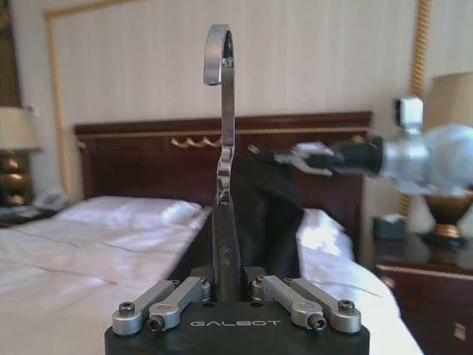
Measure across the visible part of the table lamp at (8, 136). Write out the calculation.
Physical size ≈ 61.0 cm
Edges: (0, 187), (13, 106)
Size in pixels = sqrt((13 - 0)^2 + (187 - 106)^2) = 82 px
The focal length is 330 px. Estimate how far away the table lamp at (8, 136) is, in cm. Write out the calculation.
Distance = focal length * physical size / size in pixels = 330 * 61.0 / 82 = 245.5 cm
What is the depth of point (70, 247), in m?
1.355
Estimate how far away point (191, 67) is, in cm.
204.8
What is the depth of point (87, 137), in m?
2.349
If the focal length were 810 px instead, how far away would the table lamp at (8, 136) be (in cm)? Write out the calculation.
Distance = focal length * physical size / size in pixels = 810 * 61.0 / 82 = 602.6 cm
